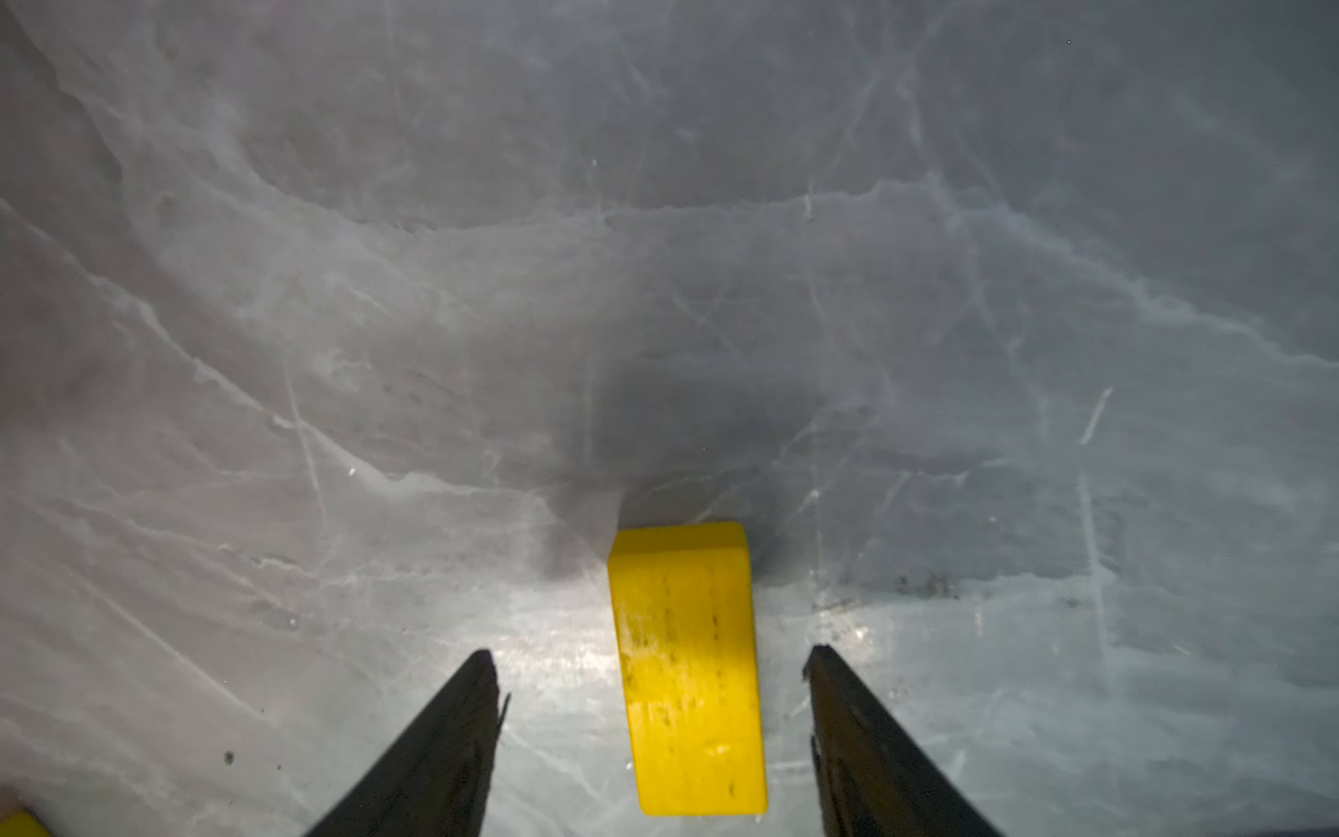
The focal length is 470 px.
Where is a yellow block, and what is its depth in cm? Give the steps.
Position in the image: (681, 585)
Edge pixels: (623, 677), (756, 666)
Span in pixels = sqrt((756 - 623)**2 + (677 - 666)**2) = 133 px
Physical span ~ 2.8 cm
Depth = focal length * physical span / span in pixels = 470 * 2.8 / 133 = 9.9 cm
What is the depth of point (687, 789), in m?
0.105
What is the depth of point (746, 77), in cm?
8.9
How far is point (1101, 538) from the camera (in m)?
0.100
